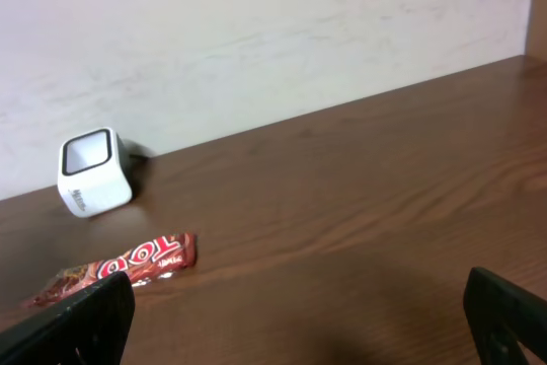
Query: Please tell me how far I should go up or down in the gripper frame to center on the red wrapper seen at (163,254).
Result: Down by 0.139 m
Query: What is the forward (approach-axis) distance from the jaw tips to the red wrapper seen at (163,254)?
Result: 0.204 m
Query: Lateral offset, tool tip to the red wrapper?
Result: Left by 0.137 m
